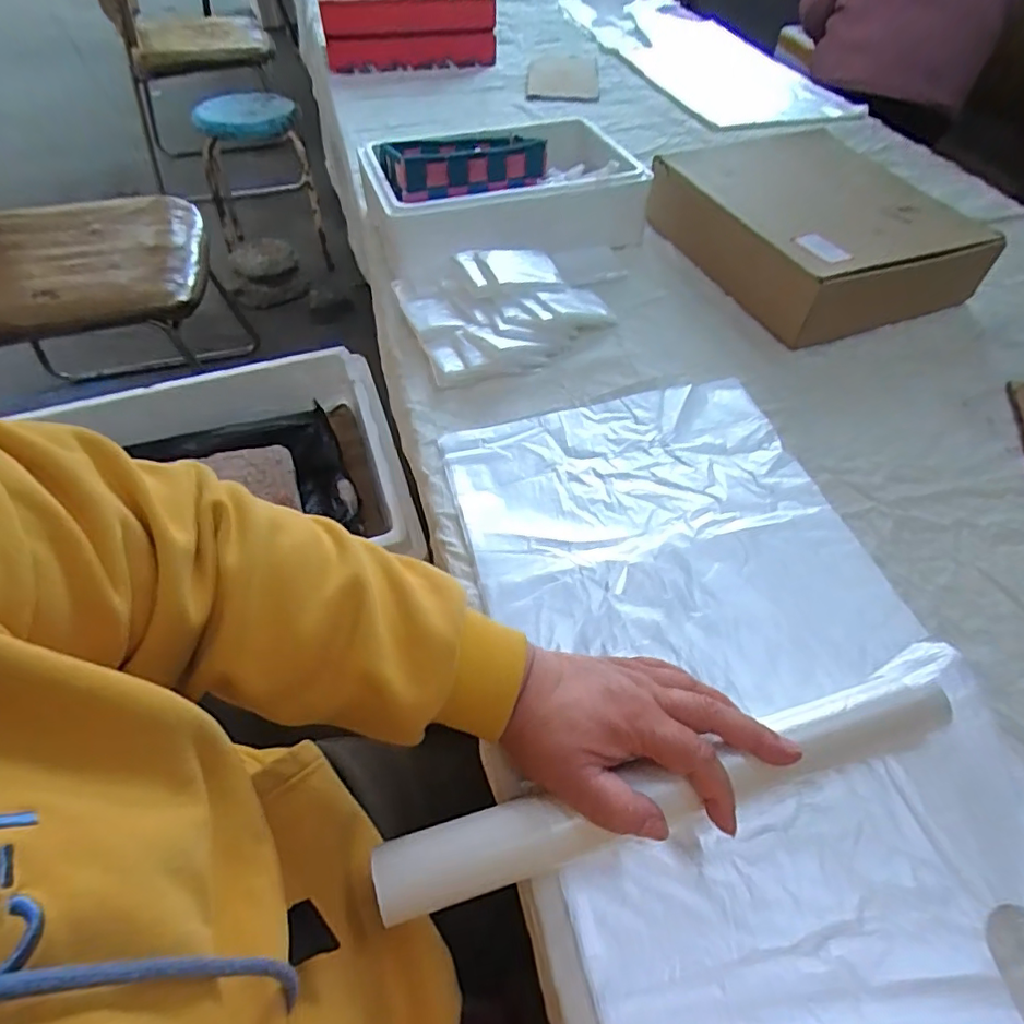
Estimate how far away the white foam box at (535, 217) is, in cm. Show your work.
Endpoints: (368, 213), (650, 174)
Physical size ~ 35.8 cm
Apparent size = sqrt((650 - 368)**2 + (213 - 174)**2) = 285 px
Focal length ~ 610 px
Depth = focal length * physical size / apparent size = 610 * 35.8 / 285 = 76.6 cm
